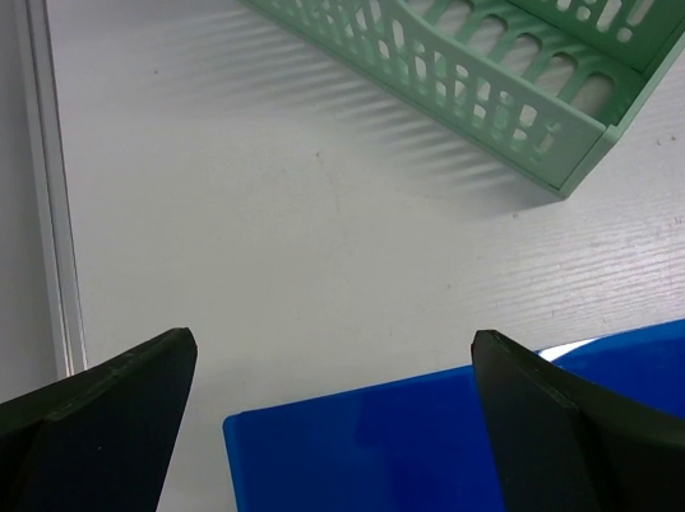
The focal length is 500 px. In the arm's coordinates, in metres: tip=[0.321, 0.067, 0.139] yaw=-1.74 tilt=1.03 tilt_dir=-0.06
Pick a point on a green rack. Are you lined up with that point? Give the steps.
Green rack: pixel (540, 65)
Going straight down, the gripper lands at: (387, 347)
Gap right in the picture ≈ 0.092 m
Gap up in the picture ≈ 0.159 m
Picture right, in the arm's axes = (cos(yaw), sin(yaw)) = (cos(-1.74), sin(-1.74)) = (-0.168, -0.986)
Picture up, in the arm's axes = (-sin(yaw), cos(yaw)) = (0.986, -0.168)
Move = gap right × picture right + gap up × picture up = 0.092 × (-0.168, -0.986) + 0.159 × (0.986, -0.168) = (0.141, -0.117) m
Target = tip + move = (0.321, 0.067) + (0.141, -0.117) = (0.462, -0.050) m
Length of the move = √(0.141² + (-0.117)²) = 0.183 m
Lined up (within 0.02 m)? 0.183 ≥ 0.02, so no
